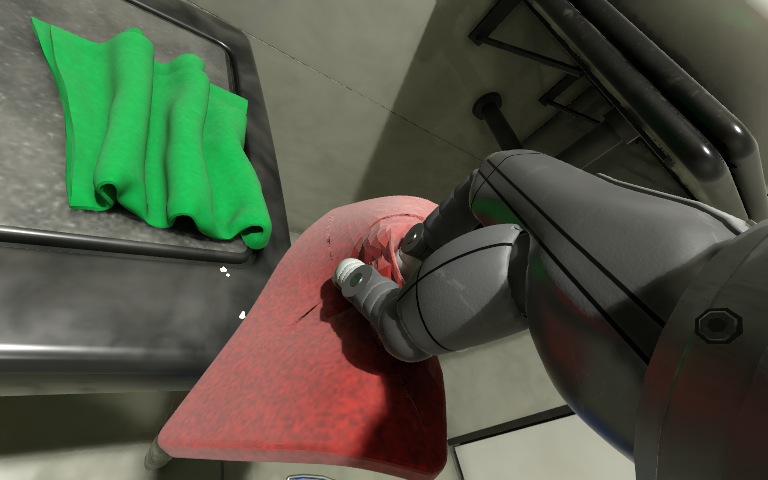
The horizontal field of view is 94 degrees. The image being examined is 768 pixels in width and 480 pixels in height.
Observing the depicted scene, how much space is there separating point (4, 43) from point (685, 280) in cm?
37.8

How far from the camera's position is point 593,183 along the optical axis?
7.6 cm

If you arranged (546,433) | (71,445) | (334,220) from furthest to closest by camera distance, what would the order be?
1. (546,433)
2. (71,445)
3. (334,220)

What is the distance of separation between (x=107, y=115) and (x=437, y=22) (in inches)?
18.98

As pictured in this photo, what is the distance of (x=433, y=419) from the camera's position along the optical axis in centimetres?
10.3

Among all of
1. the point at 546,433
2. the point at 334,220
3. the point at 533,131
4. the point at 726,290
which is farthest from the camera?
the point at 533,131

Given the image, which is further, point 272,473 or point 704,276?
point 272,473

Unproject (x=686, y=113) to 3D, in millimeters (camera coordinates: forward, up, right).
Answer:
(264, 93, 222)

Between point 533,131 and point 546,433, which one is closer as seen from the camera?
point 546,433

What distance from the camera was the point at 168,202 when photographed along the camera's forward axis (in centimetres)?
22.9

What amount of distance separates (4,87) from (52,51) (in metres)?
0.045

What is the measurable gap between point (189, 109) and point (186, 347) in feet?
0.571

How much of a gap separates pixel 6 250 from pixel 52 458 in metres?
0.444

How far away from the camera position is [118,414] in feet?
1.694

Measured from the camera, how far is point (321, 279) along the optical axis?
0.159 m

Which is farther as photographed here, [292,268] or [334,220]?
[334,220]

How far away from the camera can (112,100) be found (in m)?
0.254

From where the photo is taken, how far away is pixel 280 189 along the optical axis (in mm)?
345

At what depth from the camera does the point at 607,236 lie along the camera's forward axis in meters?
0.059

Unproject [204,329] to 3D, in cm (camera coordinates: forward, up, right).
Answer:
(22.3, -5.5, -11.1)

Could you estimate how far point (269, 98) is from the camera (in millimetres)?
593

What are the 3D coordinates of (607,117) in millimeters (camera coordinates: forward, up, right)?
(491, 167, 305)

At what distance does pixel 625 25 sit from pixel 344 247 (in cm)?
32.0
